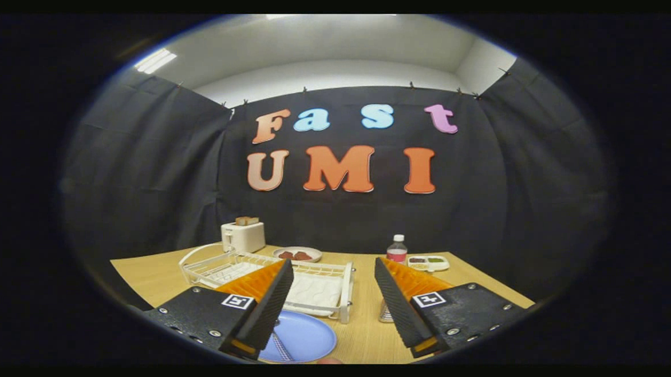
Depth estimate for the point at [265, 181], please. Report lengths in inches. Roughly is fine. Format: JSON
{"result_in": 38}
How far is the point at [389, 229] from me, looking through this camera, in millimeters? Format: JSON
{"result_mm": 798}
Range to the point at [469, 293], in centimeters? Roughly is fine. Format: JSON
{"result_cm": 6}
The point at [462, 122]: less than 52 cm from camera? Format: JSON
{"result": false}
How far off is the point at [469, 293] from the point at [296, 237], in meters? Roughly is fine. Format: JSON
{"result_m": 0.90}
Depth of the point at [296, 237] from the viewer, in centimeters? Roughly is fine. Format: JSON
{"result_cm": 89}
